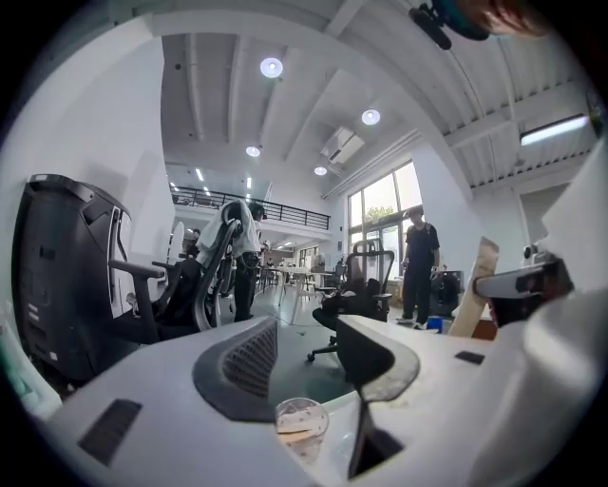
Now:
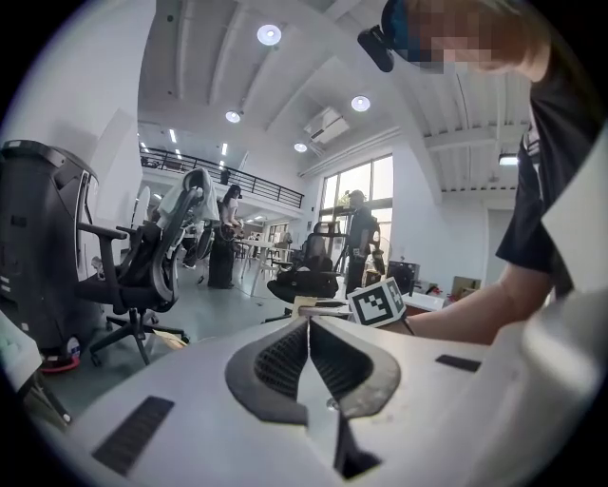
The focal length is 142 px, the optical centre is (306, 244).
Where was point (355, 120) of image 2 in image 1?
[368, 134]
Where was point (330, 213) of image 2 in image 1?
[359, 230]
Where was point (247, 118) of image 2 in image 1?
[266, 151]
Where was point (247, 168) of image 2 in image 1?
[272, 198]
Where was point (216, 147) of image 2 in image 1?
[241, 182]
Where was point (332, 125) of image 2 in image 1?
[348, 143]
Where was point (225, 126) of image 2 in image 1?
[247, 161]
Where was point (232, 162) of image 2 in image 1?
[257, 193]
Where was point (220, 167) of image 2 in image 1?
[247, 200]
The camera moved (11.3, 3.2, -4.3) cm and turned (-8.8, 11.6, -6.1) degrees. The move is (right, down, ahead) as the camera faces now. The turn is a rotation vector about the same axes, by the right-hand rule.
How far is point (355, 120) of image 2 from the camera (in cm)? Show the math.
Same point in image 1: (368, 134)
Lens distortion: too large to triangulate
Estimated depth ≈ 396.6 cm
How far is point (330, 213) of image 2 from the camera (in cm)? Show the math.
Same point in image 1: (359, 230)
Lens distortion: small
Without the rotation = (359, 230) rotated by (8.8, -11.6, 6.1) degrees = (331, 213)
Disparity in x = 331 - 330 = 1 px, too small to triangulate
Estimated depth ≈ 583.7 cm
